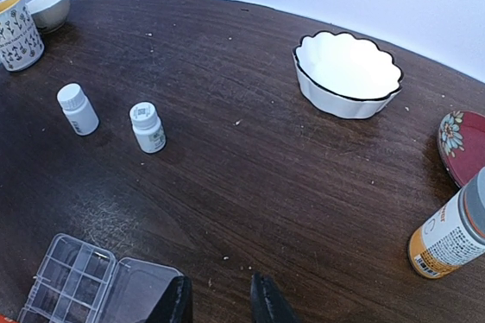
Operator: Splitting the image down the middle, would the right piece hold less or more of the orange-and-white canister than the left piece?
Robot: more
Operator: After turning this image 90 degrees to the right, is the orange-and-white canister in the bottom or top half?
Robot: bottom
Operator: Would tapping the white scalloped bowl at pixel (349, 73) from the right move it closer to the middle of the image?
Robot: yes
